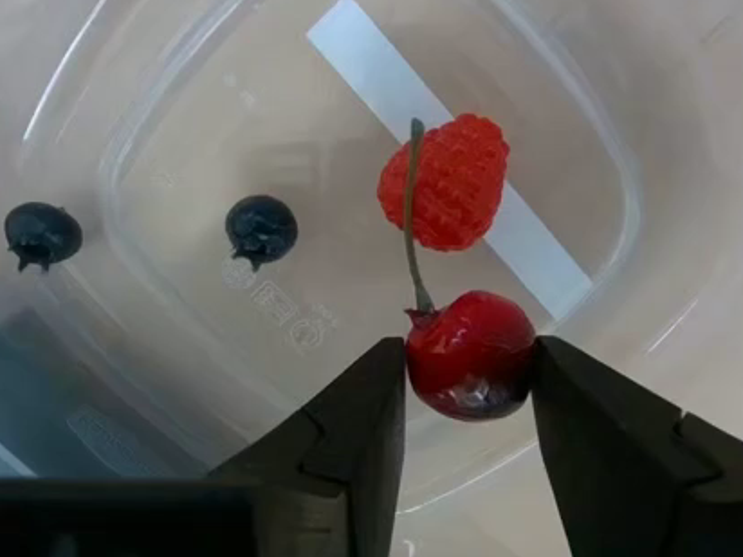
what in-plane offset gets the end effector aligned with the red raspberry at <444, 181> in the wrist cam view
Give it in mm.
left by 2 millimeters, then up by 31 millimeters
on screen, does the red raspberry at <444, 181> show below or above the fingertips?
above
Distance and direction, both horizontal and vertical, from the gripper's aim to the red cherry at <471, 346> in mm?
right by 2 millimeters, then up by 9 millimeters
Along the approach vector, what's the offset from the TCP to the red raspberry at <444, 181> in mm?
~13 millimeters
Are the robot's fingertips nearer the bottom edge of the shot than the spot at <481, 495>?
no
